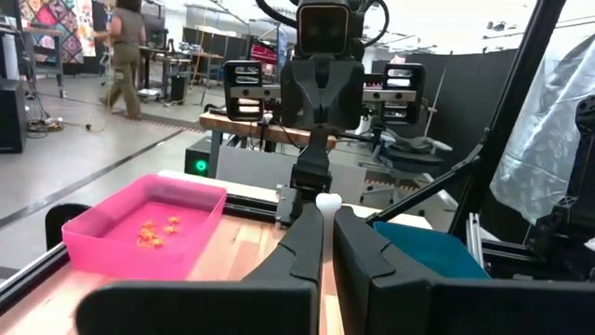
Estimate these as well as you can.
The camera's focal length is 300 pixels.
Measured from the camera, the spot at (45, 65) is 477.9 cm away.
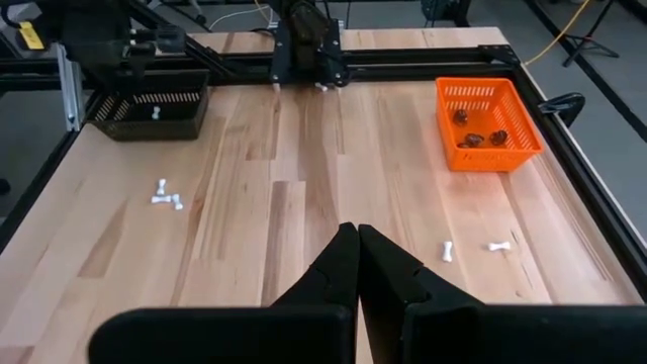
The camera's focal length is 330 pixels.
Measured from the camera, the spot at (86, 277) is 36.6 cm away.
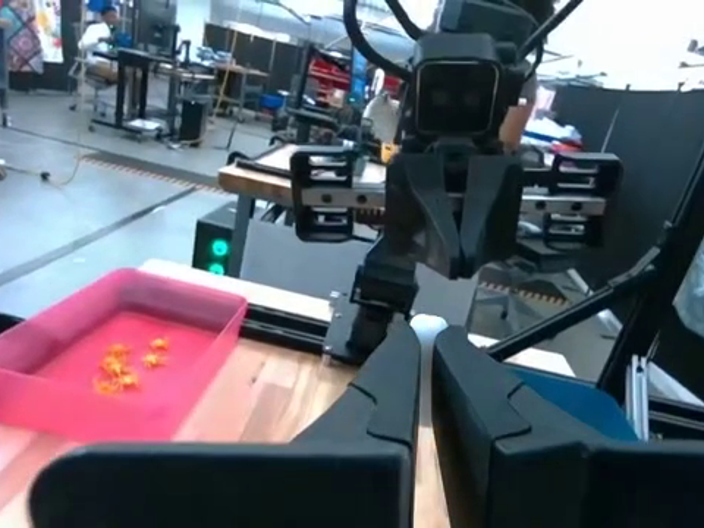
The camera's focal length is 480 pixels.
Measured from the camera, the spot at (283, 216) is 181.8 cm away.
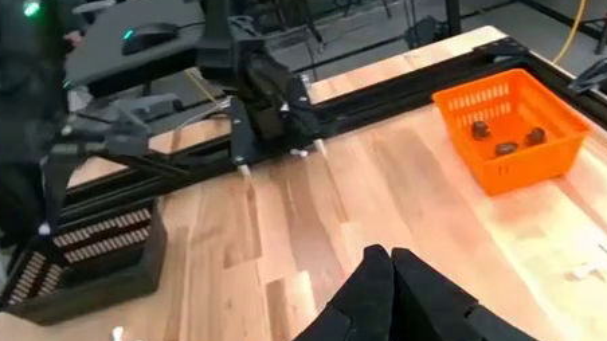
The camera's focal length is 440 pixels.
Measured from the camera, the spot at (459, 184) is 46.1 cm away.
